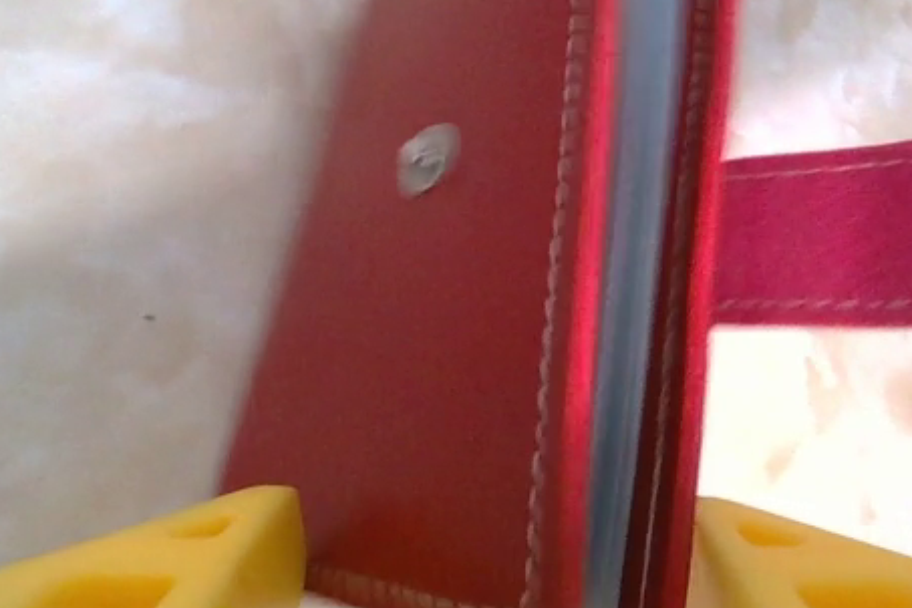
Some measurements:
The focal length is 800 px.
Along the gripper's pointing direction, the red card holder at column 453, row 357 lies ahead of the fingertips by 0.005 meters.
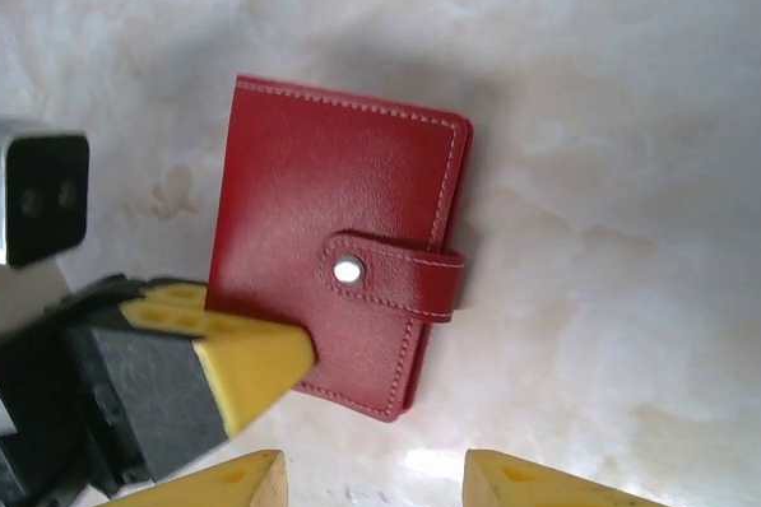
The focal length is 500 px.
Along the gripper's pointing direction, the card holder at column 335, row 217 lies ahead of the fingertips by 0.080 meters.
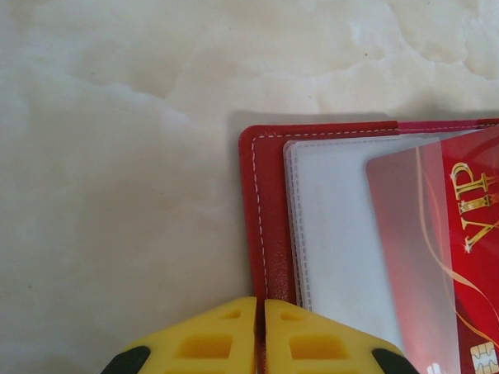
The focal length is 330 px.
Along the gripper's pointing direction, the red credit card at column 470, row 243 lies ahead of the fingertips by 0.021 meters.
